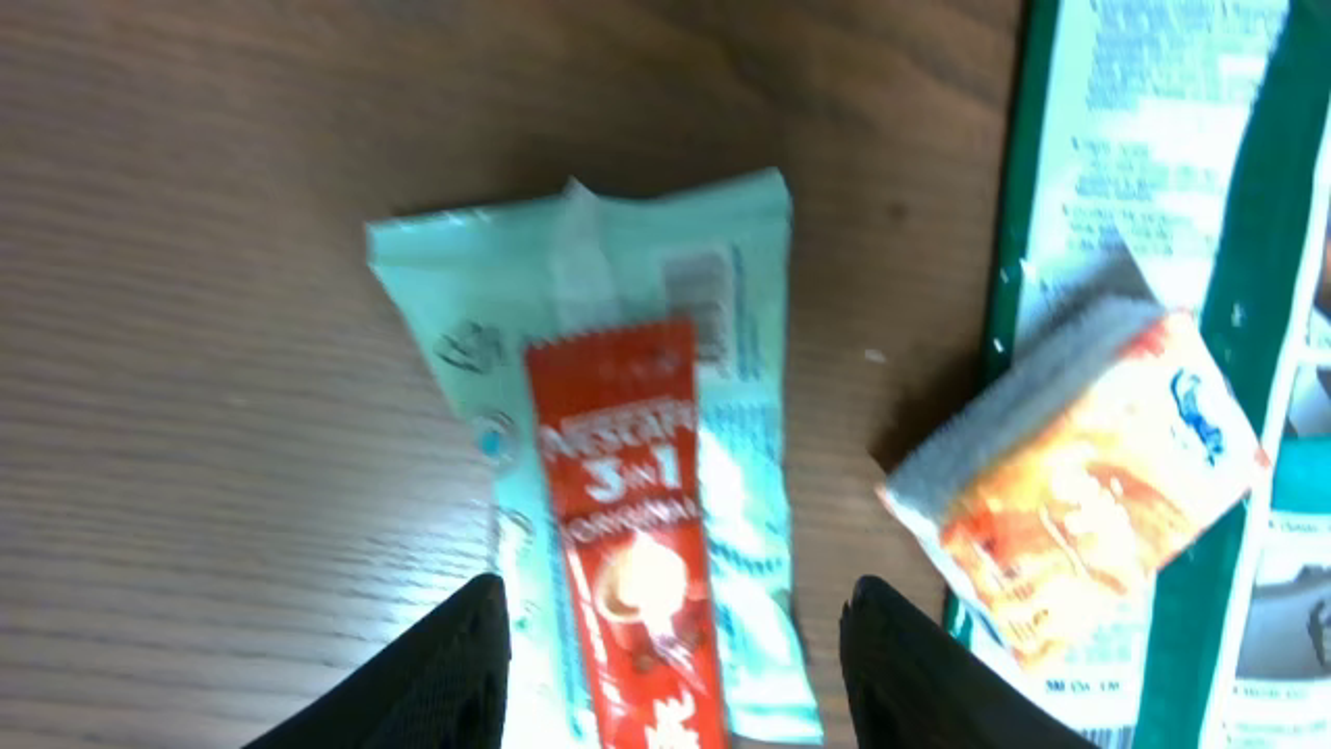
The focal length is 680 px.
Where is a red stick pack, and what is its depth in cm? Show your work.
Pixel: (612, 377)
Edges: (564, 545), (703, 534)
Span in pixels = sqrt((703 - 564)^2 + (545 - 534)^2) = 139 px
Real span: about 2.7 cm
Distance from the camera = focal length * real span / span in pixels = 680 * 2.7 / 139 = 13.2 cm
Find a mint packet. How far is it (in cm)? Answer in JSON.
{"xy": [506, 277], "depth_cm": 12.8}
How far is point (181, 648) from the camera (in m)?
0.148
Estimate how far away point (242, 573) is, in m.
0.148
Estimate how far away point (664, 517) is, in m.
0.133
